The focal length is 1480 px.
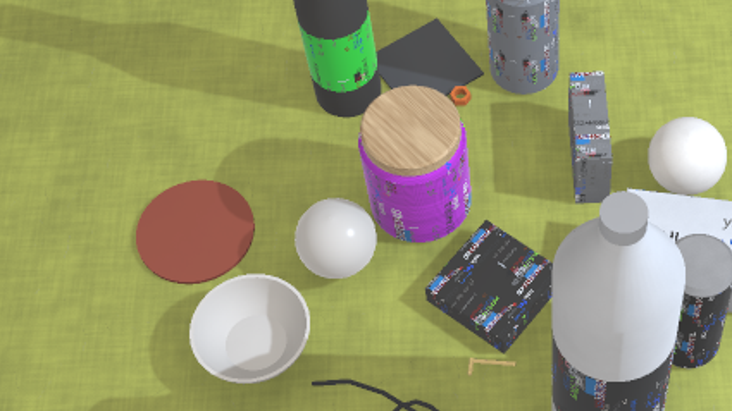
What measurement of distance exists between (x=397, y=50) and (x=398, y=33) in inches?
0.89

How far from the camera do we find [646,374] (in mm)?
1003

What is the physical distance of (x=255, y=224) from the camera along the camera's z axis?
1282mm

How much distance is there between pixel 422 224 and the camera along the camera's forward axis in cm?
122.2

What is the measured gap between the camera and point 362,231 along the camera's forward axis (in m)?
1.203

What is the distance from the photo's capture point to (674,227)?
1.155 m

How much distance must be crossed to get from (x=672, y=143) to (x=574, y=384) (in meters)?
0.268

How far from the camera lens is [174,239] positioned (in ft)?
4.191

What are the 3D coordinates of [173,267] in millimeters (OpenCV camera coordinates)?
(-161, 52, 1264)

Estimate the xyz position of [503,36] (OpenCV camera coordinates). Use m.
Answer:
(0.117, -0.144, 1.251)

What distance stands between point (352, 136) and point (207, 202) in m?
0.139

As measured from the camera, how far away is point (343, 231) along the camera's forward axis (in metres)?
1.195

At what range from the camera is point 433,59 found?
134.8 centimetres

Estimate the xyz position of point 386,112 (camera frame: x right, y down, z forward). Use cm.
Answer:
(1.6, -7.4, 118.2)

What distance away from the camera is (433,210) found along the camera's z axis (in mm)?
1206
